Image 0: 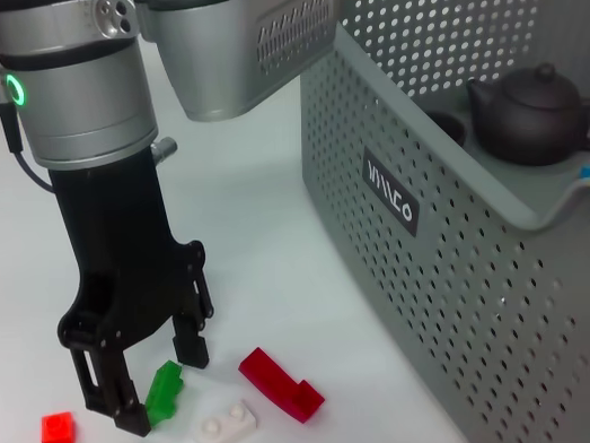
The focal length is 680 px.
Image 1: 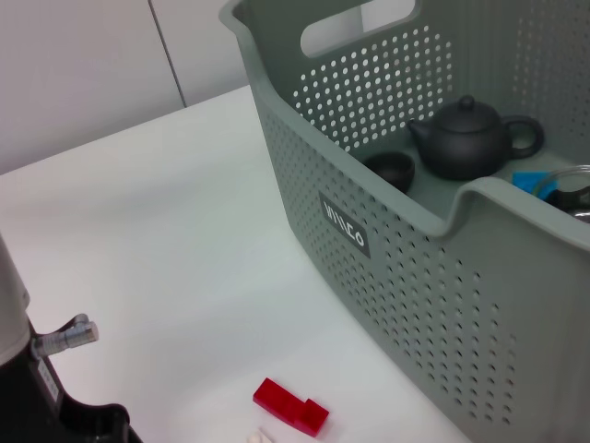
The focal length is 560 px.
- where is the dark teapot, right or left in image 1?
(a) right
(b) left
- (a)
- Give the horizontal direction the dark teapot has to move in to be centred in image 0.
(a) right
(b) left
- (b)
